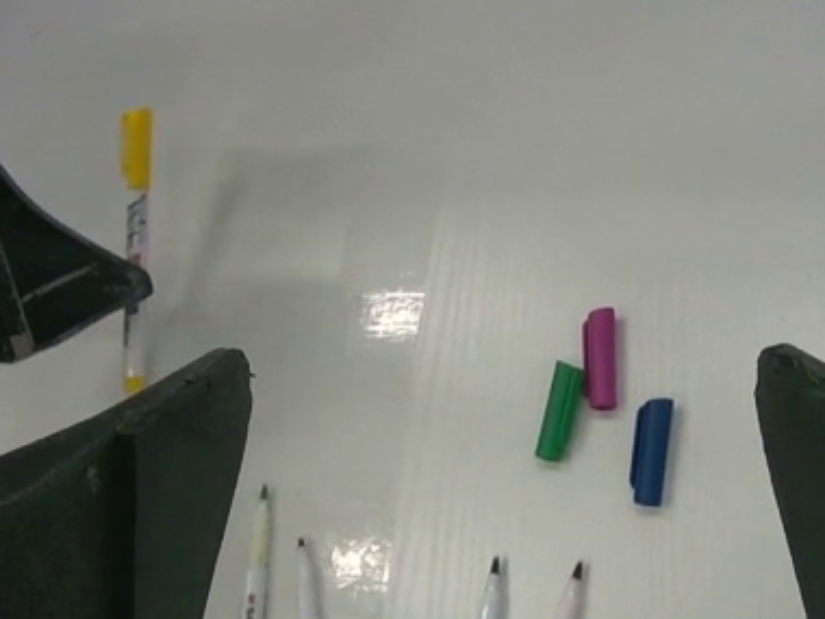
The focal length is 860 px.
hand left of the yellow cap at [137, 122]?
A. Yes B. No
B.
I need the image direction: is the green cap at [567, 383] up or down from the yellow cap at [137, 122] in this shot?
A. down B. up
A.
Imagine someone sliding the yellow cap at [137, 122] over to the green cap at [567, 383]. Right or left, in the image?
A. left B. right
B.
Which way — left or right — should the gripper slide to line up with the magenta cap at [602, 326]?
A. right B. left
A.
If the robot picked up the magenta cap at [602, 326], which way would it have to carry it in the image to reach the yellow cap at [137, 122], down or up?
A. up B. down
A.
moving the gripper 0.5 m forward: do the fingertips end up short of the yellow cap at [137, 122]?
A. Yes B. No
B.
